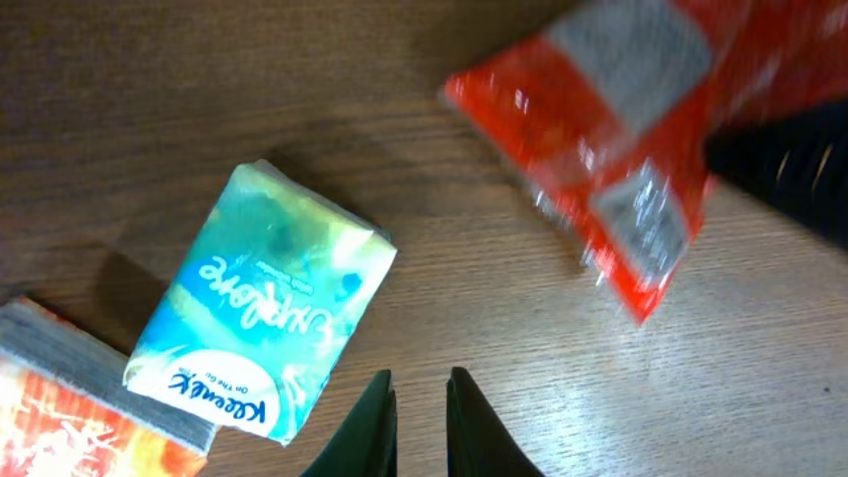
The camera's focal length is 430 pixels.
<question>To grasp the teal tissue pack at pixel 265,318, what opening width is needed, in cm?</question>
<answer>5.2 cm</answer>
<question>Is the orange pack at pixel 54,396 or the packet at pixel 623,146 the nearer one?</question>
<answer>the orange pack</answer>
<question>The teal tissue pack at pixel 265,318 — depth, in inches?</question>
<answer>4.9 in</answer>
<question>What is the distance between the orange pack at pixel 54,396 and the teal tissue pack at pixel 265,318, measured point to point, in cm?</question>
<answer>5.9 cm</answer>
